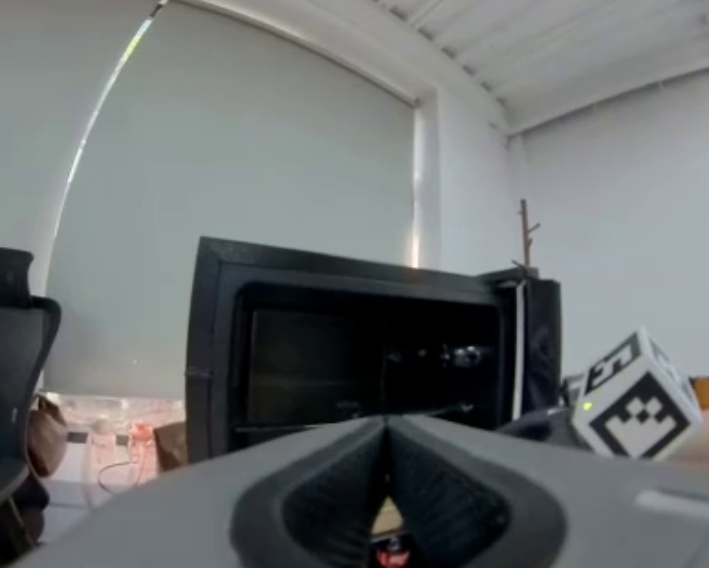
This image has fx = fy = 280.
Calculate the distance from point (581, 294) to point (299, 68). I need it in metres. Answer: 2.34 meters
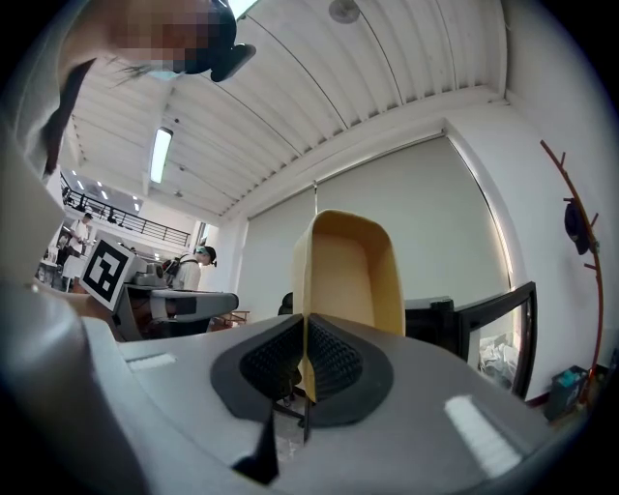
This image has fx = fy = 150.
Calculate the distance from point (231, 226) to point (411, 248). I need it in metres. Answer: 3.14 meters
